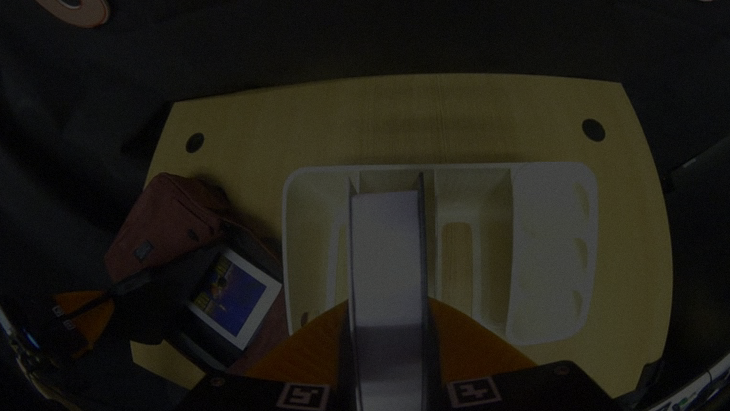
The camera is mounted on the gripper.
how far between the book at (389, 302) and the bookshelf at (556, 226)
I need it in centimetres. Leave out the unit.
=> 25.9
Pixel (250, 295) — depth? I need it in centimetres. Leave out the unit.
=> 43.1
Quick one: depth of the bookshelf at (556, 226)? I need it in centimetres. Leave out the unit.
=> 29.6
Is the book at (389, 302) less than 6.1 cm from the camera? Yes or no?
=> no
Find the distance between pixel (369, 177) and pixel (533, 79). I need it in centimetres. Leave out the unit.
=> 48.0
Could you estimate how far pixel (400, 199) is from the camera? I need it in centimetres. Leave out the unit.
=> 14.5
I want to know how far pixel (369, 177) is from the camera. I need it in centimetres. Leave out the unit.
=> 33.2
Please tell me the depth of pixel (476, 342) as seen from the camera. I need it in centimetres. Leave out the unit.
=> 10.3
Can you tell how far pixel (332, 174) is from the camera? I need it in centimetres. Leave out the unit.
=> 33.6
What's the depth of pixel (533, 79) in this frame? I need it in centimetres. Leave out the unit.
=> 52.7
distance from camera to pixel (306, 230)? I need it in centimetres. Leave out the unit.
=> 40.0
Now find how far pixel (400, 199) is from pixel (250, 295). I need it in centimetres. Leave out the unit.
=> 38.0
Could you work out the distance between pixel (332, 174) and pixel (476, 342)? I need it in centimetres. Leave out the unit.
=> 26.5
